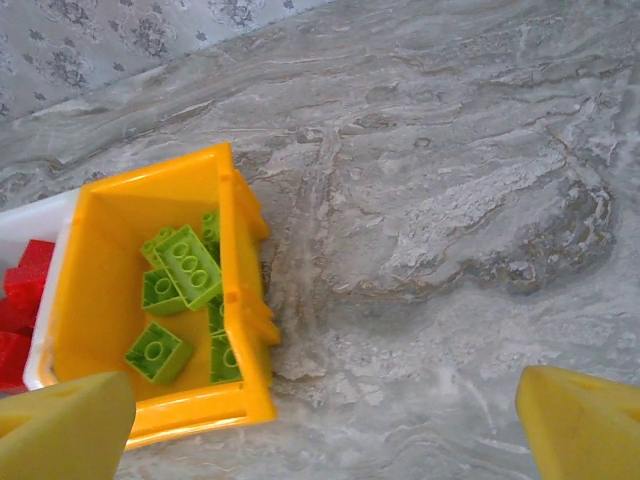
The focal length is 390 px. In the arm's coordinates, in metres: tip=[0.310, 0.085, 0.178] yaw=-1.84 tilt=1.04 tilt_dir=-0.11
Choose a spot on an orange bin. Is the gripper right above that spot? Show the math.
Orange bin: pixel (235, 260)
Where the gripper would land: (400, 448)
Gap right in the picture ≈ -0.074 m
Gap up in the picture ≈ 0.092 m
Picture right, in the arm's axes = (cos(yaw), sin(yaw)) = (cos(-1.84), sin(-1.84)) = (-0.266, -0.964)
Picture up, in the arm's axes = (-sin(yaw), cos(yaw)) = (0.964, -0.266)
Move = gap right × picture right + gap up × picture up = -0.074 × (-0.266, -0.964) + 0.092 × (0.964, -0.266) = (0.108, 0.047) m
New position = tip + move = (0.310, 0.085) + (0.108, 0.047) = (0.418, 0.132) m
Length of the move = √(0.108² + 0.047²) = 0.118 m
Lined up (within 0.02 m)? 0.118 ≥ 0.02, so no
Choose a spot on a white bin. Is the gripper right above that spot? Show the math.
White bin: pixel (40, 215)
Where the gripper would land: (400, 448)
Gap right in the picture ≈ -0.243 m
Gap up in the picture ≈ 0.158 m
Picture right, in the arm's axes = (cos(yaw), sin(yaw)) = (cos(-1.84), sin(-1.84)) = (-0.266, -0.964)
Picture up, in the arm's axes = (-sin(yaw), cos(yaw)) = (0.964, -0.266)
Move = gap right × picture right + gap up × picture up = -0.243 × (-0.266, -0.964) + 0.158 × (0.964, -0.266) = (0.217, 0.192) m
New position = tip + move = (0.310, 0.085) + (0.217, 0.192) = (0.527, 0.277) m
Length of the move = √(0.217² + 0.192²) = 0.290 m
Lined up (within 0.02 m)? 0.290 ≥ 0.02, so no
